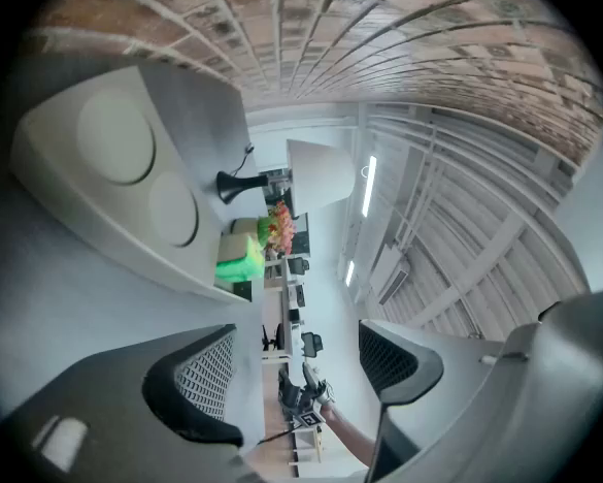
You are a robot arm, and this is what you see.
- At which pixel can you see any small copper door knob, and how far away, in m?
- not in this picture
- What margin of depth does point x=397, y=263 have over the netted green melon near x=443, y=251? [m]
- no netted green melon visible
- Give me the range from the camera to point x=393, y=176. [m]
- ~2.55 m
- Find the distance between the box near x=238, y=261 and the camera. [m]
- ~0.25 m
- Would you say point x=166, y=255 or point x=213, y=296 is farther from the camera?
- point x=213, y=296
